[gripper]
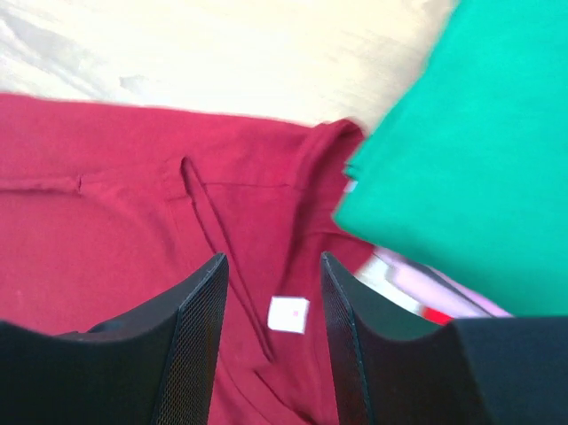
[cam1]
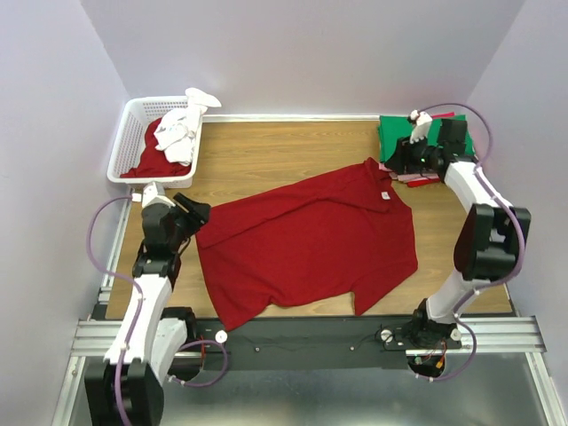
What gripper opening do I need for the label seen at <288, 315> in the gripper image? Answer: 1.2 inches.
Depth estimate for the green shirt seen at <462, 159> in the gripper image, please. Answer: 7.2 inches.
